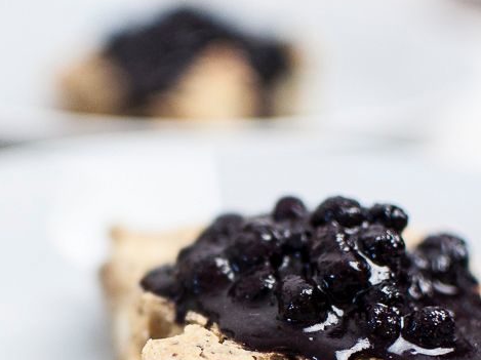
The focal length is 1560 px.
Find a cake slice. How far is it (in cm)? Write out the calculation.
Location: (186, 72)
Edges: (62, 74), (299, 67)
Span in pixels = sqrt((299 - 62)**2 + (74 - 67)**2) = 237 px
Actual span ~ 7.5 cm
Depth = focal length * actual span / span in pixels = 1560 * 7.5 / 237 = 49.4 cm
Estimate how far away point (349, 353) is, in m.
0.29
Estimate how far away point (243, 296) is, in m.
0.30
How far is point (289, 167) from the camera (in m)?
0.39
